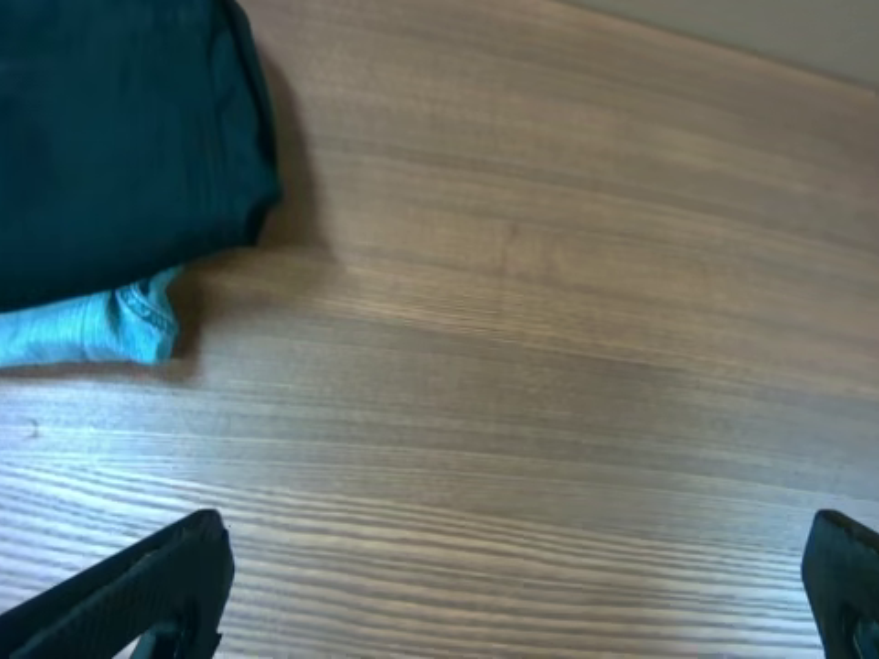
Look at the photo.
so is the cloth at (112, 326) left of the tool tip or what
Yes
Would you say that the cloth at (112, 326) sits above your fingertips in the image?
Yes
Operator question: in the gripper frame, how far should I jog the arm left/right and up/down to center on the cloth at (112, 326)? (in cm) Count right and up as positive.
-22.5, -6.8
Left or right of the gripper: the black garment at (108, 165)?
left
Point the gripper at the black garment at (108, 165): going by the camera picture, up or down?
up
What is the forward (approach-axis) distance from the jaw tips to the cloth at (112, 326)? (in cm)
21.9
